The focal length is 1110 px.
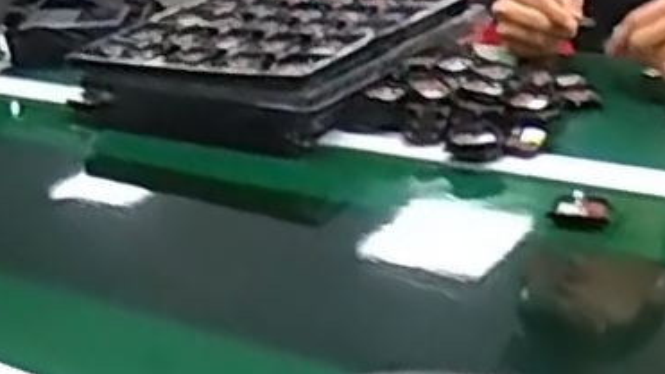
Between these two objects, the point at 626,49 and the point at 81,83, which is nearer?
the point at 626,49

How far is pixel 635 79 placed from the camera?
1153 mm

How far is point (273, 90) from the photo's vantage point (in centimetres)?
102.8

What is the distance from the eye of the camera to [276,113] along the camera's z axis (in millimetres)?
1004

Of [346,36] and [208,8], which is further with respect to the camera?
[208,8]

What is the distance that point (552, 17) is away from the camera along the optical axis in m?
1.144

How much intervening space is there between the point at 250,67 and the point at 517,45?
0.989ft

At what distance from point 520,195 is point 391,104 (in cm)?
15.0

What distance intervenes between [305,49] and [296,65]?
0.043 metres

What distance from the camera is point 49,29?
4.324 ft

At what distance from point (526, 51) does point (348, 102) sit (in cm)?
23.8

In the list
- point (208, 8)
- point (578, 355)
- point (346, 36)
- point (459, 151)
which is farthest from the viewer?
point (578, 355)

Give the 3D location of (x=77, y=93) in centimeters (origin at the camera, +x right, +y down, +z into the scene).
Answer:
(-27.3, -10.0, 118.2)

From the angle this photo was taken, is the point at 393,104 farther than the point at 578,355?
No

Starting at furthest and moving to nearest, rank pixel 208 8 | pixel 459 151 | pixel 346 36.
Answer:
pixel 208 8 > pixel 346 36 > pixel 459 151

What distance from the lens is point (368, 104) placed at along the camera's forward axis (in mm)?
1034

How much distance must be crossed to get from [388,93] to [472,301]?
58.1 centimetres

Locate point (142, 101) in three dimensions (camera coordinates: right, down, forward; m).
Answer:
(-0.198, -0.090, 1.149)

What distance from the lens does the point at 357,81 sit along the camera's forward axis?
3.394 feet

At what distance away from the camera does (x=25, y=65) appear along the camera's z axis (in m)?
1.366

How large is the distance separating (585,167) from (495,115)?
0.319 ft

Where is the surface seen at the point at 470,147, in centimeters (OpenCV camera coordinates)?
(11.8, -3.4, 95.5)

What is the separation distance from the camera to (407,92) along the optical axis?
3.324ft
